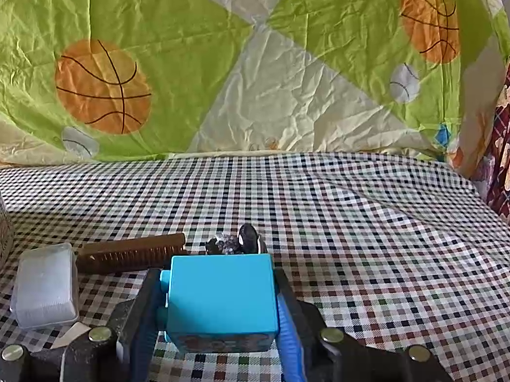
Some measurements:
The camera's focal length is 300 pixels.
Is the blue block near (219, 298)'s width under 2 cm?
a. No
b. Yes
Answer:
a.
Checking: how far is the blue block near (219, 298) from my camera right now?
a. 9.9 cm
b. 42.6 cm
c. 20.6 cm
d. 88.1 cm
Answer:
a.
